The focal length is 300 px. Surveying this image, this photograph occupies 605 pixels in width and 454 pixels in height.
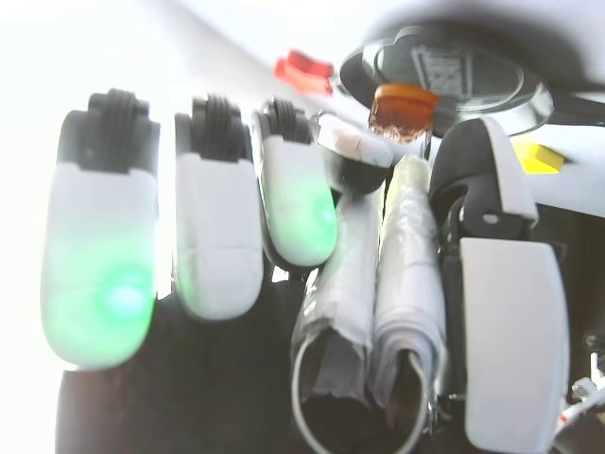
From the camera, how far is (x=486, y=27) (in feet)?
0.547

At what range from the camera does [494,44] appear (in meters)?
0.173

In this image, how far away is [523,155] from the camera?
31.1cm

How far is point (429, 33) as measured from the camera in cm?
17.9
